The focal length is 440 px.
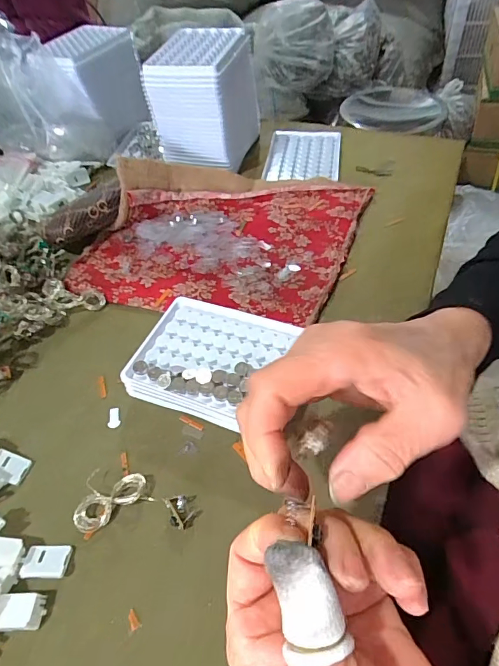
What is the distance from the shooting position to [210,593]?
0.871 ft

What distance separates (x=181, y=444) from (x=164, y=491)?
3.7 cm

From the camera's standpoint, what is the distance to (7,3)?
0.886 m

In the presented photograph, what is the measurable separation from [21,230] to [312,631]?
50.1 centimetres

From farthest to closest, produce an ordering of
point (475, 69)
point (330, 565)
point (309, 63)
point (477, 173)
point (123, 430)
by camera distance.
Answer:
point (475, 69) > point (477, 173) > point (309, 63) > point (123, 430) > point (330, 565)

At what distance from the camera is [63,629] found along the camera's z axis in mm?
260

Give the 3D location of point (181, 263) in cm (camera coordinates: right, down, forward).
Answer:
(-7.1, -7.2, 45.6)

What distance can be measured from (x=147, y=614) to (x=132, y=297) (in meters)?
0.270

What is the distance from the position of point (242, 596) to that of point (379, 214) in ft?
1.378

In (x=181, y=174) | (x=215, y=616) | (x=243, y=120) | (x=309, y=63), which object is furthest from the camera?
(x=309, y=63)

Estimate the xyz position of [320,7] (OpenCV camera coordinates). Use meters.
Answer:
(0.238, -1.090, 1.470)

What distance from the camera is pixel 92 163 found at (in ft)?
1.957

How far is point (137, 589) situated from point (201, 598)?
4.0 cm

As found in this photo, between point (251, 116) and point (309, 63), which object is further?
point (309, 63)

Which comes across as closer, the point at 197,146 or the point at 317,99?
the point at 197,146

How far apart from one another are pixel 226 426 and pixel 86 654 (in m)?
0.157

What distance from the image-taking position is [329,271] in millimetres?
430

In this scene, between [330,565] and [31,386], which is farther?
[31,386]

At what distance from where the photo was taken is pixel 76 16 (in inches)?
36.40

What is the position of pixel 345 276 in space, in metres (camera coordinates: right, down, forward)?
(0.095, -0.055, 0.431)

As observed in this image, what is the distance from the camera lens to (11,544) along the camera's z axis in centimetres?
27.8

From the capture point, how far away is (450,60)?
7.479ft

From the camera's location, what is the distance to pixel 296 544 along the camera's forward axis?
16.9 centimetres
